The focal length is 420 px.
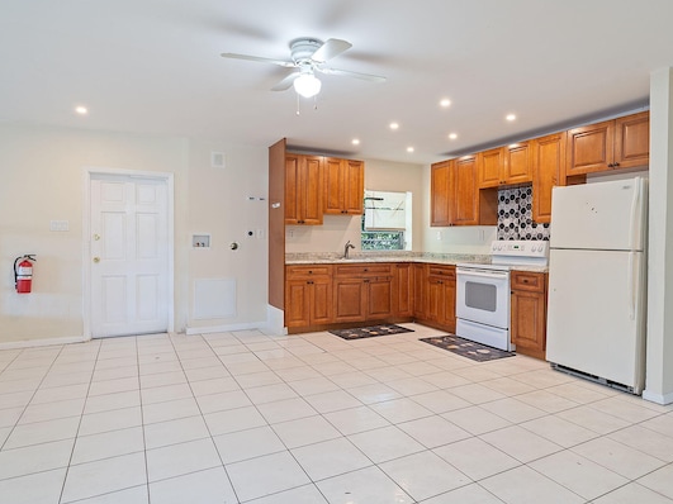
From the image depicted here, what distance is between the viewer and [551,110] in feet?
13.1

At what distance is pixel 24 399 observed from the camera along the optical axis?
10.6 feet

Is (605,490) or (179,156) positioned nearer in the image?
(605,490)

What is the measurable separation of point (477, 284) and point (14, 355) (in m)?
5.01

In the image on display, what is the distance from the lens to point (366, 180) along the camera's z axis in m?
6.43

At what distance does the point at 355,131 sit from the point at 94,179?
3.13 m

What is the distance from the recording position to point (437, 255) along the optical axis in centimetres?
646

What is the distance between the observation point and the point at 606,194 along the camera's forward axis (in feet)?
11.1

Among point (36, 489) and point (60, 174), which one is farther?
point (60, 174)

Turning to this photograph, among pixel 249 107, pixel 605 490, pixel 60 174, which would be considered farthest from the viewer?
pixel 60 174

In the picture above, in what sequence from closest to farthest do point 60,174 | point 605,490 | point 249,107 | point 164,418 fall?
point 605,490
point 164,418
point 249,107
point 60,174

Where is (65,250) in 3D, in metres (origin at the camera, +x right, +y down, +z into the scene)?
(-3.08, -0.02, 4.96)

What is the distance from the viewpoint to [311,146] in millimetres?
5707

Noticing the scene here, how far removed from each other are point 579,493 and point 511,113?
132 inches

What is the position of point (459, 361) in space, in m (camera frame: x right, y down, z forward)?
(1.23, 1.09, 4.16)

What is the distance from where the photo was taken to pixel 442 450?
7.83ft

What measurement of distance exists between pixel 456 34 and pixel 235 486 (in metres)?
2.82

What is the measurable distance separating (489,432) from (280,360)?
222 cm

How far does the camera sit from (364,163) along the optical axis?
6.12 meters

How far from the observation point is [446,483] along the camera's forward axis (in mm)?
2061

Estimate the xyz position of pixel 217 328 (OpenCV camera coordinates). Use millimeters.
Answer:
(-1538, 997, 5555)

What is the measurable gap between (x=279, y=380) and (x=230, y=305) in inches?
88.8

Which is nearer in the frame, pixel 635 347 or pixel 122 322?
pixel 635 347
